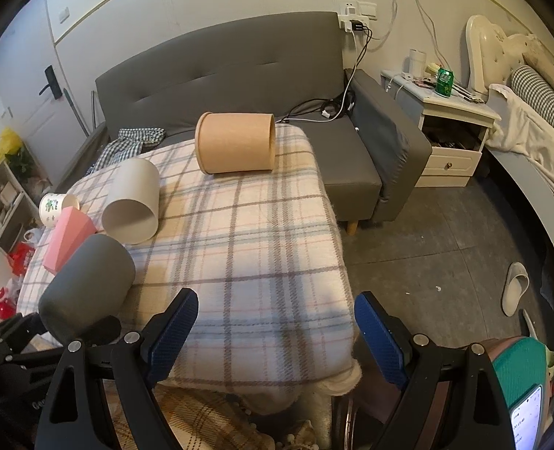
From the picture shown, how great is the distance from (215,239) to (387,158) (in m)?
0.51

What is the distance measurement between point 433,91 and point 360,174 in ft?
1.71

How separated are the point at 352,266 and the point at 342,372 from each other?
2.025ft

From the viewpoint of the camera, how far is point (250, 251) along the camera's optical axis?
216mm

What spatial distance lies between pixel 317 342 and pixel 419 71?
3.712 ft

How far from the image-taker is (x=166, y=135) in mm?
901

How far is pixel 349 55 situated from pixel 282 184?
0.90 metres

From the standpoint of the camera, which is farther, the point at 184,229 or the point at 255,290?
the point at 184,229

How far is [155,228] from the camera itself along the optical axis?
241mm

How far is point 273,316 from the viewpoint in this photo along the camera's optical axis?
0.17 m

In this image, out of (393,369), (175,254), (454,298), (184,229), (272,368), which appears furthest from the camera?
(454,298)

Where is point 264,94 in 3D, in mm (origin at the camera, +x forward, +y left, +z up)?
(801, 48, 527)

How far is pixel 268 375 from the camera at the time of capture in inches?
5.57

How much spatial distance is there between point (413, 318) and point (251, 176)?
0.66m

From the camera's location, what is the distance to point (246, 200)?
0.26 meters

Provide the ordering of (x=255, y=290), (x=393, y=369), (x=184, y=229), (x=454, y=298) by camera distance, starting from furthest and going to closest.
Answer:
(x=454, y=298) → (x=184, y=229) → (x=255, y=290) → (x=393, y=369)

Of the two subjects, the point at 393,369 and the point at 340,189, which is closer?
the point at 393,369

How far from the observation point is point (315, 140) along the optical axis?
711 mm

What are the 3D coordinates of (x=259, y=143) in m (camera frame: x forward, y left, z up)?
(0.244, 0.019, 0.093)

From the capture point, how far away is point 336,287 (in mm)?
182

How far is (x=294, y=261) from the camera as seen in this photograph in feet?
0.67

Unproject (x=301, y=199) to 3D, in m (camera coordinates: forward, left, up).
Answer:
(0.252, -0.027, 0.028)
